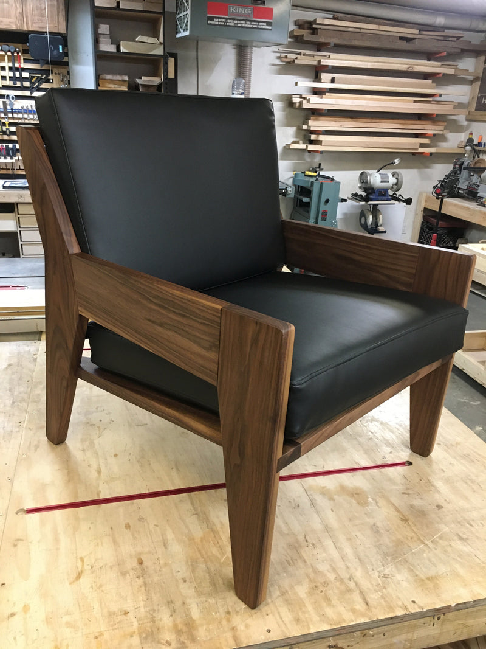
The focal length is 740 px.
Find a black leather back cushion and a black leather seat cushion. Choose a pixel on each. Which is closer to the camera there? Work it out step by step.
Black leather back cushion: pixel (169, 182), depth: about 161.3 cm
Black leather seat cushion: pixel (324, 342), depth: about 134.2 cm
Comparison: 134.2 < 161.3
Answer: black leather seat cushion
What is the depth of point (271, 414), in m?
1.216
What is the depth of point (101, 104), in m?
1.526
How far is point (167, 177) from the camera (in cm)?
161.1
